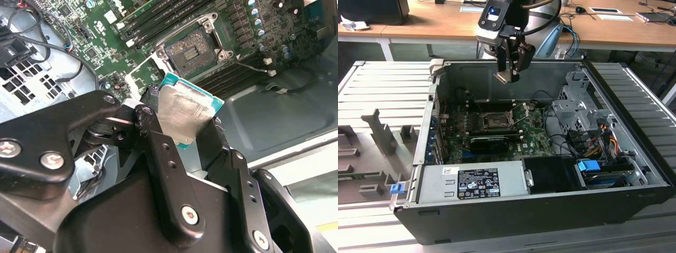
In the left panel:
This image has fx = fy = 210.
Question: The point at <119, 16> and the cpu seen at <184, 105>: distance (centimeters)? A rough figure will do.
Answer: I'd say 19 cm.

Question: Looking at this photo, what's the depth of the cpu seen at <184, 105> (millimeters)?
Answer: It's 143 mm away.

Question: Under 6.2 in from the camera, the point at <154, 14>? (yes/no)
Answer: No

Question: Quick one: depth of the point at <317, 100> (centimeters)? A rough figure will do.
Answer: Maybe 24 cm.

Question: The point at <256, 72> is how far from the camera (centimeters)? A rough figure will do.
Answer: Its depth is about 31 cm.

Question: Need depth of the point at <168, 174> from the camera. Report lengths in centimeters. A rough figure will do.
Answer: It's roughly 7 cm from the lens.

